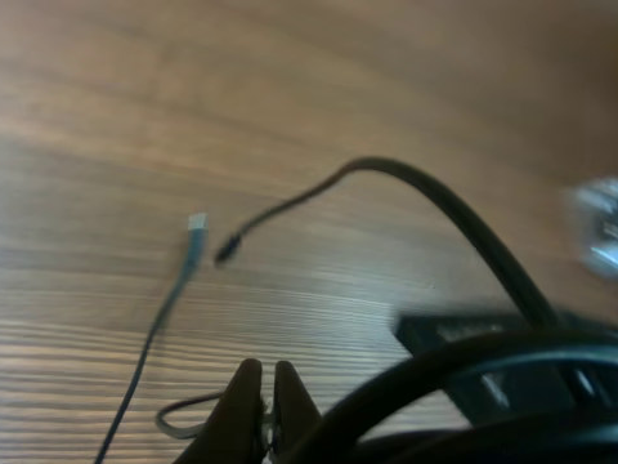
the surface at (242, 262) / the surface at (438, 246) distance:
22 centimeters
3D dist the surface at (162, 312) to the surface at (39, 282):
9 centimeters
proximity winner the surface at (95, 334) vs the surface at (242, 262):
the surface at (95, 334)
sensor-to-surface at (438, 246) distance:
45 centimeters
